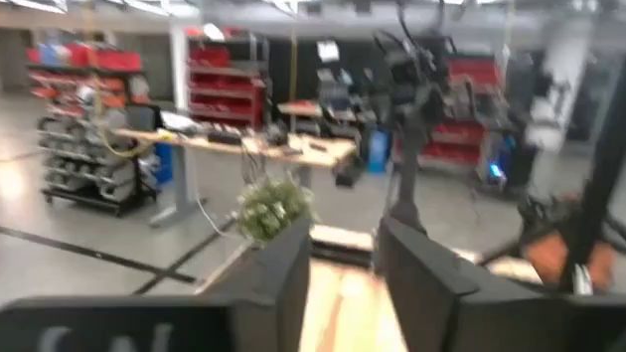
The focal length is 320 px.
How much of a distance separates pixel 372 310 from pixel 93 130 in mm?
2824

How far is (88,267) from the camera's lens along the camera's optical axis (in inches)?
83.44

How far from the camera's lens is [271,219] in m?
0.714

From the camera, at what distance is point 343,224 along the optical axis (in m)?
2.893

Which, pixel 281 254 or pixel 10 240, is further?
pixel 10 240

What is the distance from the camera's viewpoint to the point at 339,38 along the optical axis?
4.795 meters

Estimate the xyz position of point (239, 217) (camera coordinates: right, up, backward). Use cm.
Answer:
(-16.8, -9.5, -74.4)

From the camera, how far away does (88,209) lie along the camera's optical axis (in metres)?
2.926

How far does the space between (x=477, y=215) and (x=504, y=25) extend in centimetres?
262.5

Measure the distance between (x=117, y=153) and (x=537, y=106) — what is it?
4199 millimetres

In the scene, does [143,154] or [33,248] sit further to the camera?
[143,154]

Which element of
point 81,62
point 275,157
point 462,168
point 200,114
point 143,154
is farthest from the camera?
point 200,114

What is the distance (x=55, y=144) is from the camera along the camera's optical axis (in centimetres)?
283.8

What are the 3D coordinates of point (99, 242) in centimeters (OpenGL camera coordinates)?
(-159.9, -49.7, -241.7)

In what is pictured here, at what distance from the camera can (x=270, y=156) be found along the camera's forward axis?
2.091 m

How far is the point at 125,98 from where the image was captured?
8.854 feet

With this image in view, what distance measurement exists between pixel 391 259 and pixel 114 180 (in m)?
3.123

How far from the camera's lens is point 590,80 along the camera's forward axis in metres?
3.941

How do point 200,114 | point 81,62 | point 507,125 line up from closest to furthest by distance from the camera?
point 81,62, point 507,125, point 200,114

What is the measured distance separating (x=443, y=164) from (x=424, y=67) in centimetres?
405.5

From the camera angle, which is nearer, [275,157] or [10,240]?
[275,157]

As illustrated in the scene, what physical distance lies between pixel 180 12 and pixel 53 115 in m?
3.191

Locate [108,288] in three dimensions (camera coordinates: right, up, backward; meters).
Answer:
(-1.226, -0.678, -1.930)
